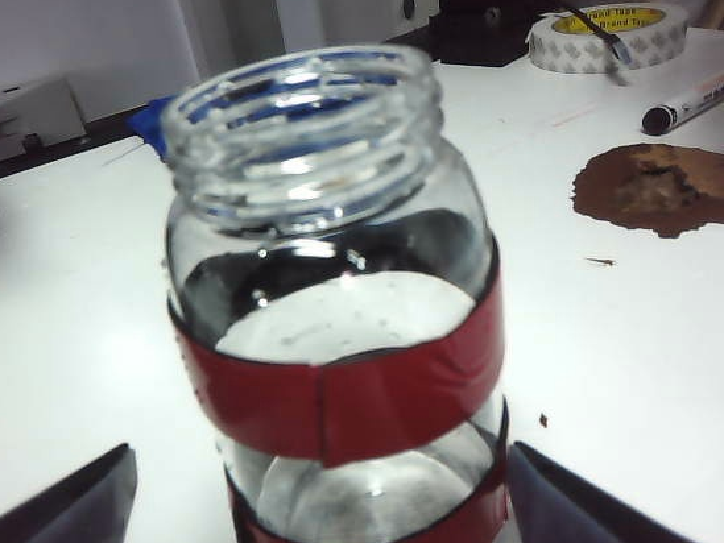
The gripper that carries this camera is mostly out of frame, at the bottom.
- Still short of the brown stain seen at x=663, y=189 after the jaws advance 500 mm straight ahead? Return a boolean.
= False
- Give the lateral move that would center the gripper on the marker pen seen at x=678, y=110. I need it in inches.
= 8.6 right
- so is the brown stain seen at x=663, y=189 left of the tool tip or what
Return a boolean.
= False
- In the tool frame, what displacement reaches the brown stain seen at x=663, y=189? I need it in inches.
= 7.2 right, 1.1 down, 9.0 forward
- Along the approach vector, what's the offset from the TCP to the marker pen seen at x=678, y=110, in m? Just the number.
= 0.300
